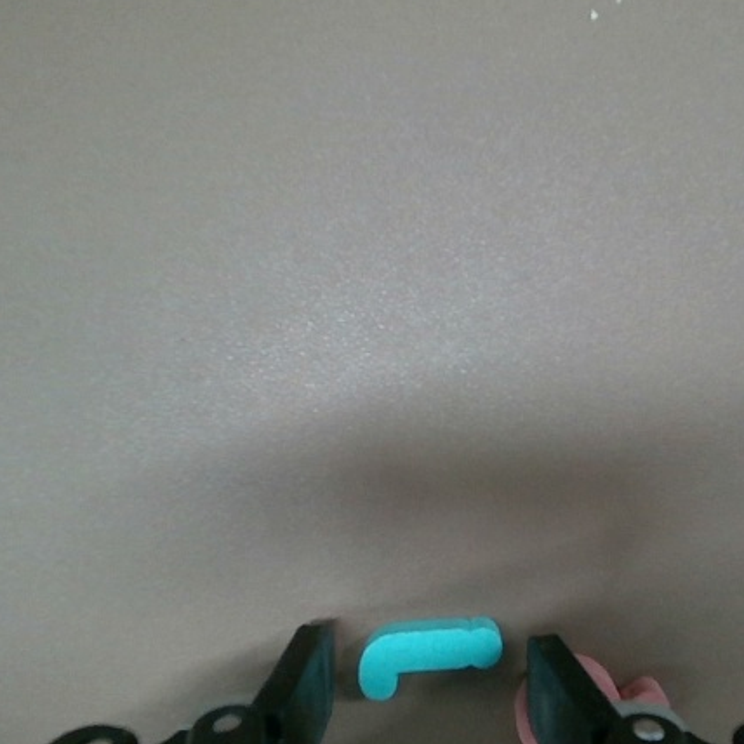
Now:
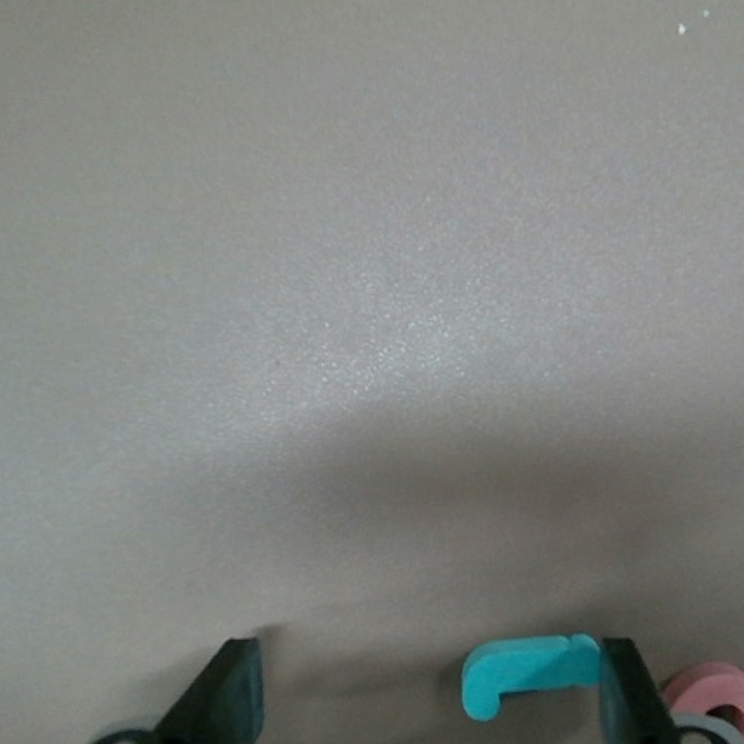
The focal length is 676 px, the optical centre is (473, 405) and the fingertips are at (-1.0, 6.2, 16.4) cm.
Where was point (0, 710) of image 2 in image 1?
out of view
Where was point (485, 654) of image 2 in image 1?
[384, 634]
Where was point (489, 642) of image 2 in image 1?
[390, 623]
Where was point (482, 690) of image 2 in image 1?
[380, 670]
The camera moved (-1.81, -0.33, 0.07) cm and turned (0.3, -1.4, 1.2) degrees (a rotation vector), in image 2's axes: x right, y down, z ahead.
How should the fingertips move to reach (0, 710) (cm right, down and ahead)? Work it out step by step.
Match in image 1: out of view, so can't triangulate
Estimated depth ≈ 15.9 cm
Right of the camera = (x − centre x) × depth / focal length = (0 − 473) × 15.9 / 676 = -11.1 cm
Down from the camera = (y − centre y) × depth / focal length = (710 − 405) × 15.9 / 676 = 7.2 cm
Offset = (right, down, depth) − fingertips = (-11.1, 7.2, 15.9) − (-1.0, 6.2, 16.4) = (-10.1, 1.0, -0.5) cm
Between the fingers? no
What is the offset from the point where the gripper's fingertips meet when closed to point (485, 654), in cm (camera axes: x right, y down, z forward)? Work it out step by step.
Match in image 1: (384, 634)
Lens distortion: small
With the camera's turn undone = (384, 634) rotated by (-0.3, 1.4, -1.2) degrees = (405, 639)
Shift in x = 405 − 485 = -80 px
Pixels from centre = 405 − 473 = -68 px
Depth = (focal length × move right − pixels from centre × move ahead) / shift = (676 × (-1.81) − (-68) × 0.07) / (-80) = (-1223.56 − (-4.76)) / (-80) = -1218.8 / (-80) = 15.2 cm
Right of the camera = (x − centre x) × depth / focal length = (485 − 473) × 15.2 / 676 = 0.3 cm
Down from the camera = (y − centre y) × depth / focal length = (654 − 405) × 15.2 / 676 = 5.6 cm
Offset = (right, down, depth) − fingertips = (0.3, 5.6, 15.2) − (-1.0, 6.2, 16.4) = (1.3, -0.6, -1.2) cm
Between the fingers? yes
